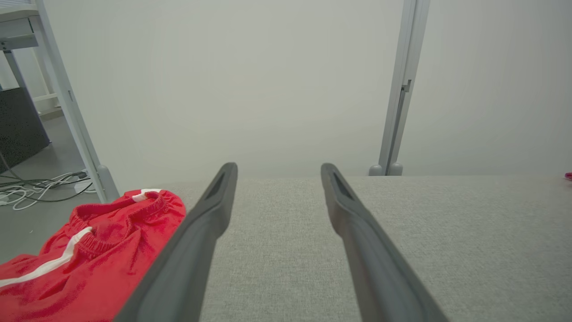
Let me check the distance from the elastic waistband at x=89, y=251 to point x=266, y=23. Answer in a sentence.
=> From the elastic waistband at x=89, y=251 to point x=266, y=23 it is 22.6 inches.
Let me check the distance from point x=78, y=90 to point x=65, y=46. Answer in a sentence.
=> From point x=78, y=90 to point x=65, y=46 it is 5.1 inches.
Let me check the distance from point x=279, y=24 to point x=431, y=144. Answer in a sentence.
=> From point x=279, y=24 to point x=431, y=144 it is 22.7 inches.
